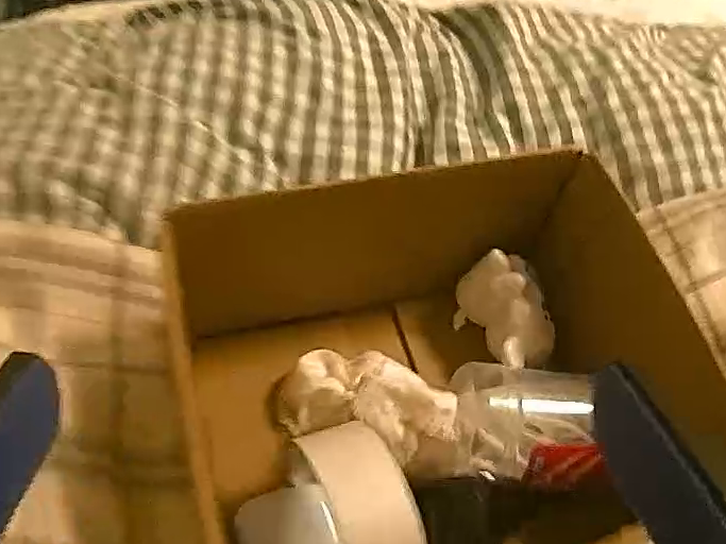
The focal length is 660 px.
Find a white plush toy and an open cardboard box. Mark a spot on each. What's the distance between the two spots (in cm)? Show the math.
White plush toy: at (505, 303), depth ≈ 32.9 cm
Open cardboard box: at (381, 234), depth ≈ 31.7 cm
Offset in the image plane ≈ 7.7 cm
Depth offset = 32.9 - 31.7 = 1.2 cm
Straight-line distance = √(offset in the image plane² + depth offset²) = √(7.7² + 1.2²) = 7.8 cm
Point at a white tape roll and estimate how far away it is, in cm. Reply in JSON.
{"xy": [372, 498], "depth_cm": 21.9}
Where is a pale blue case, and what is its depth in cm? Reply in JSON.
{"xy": [286, 537], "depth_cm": 22.6}
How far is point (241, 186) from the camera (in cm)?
39.6
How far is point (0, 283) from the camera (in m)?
0.292
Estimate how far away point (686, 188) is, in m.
0.403
